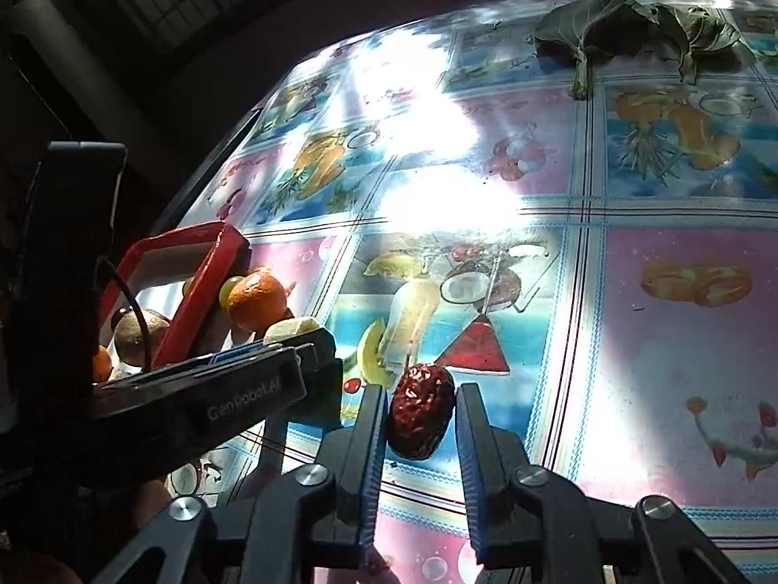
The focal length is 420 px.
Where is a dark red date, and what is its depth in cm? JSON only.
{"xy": [424, 395], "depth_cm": 11.8}
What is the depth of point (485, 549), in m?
0.066
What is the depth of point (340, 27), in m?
1.187
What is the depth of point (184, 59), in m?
1.434
